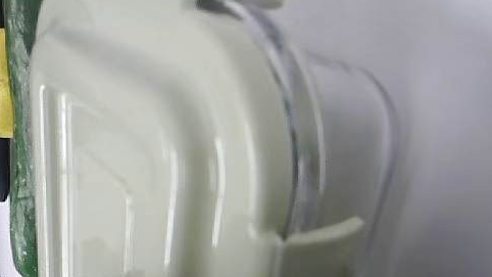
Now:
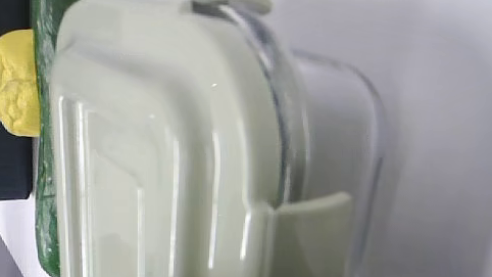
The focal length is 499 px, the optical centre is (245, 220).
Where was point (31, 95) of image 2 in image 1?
[4, 95]
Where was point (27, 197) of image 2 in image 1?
[4, 200]
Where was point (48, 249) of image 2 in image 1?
[23, 252]
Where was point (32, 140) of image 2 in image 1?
[7, 141]
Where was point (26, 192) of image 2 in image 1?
[3, 195]
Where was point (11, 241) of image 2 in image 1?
out of view
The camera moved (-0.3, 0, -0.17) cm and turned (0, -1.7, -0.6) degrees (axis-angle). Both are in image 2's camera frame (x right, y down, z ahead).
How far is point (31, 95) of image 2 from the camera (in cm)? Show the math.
Same point in image 1: (4, 95)
Lens distortion: small
Corrected for the turn = (4, 95) rotated by (0, 1.7, 0.6) degrees = (23, 94)
Parallax in x = 23 − 31 = -8 px, too small to triangulate
Depth ≈ 28.1 cm
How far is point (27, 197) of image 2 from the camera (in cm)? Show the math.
Same point in image 1: (4, 200)
Lens distortion: small
Corrected for the turn = (4, 200) rotated by (0, 1.7, 0.6) degrees = (22, 198)
Parallax in x = 22 − 27 = -5 px, too small to triangulate
Depth ≈ 43.8 cm
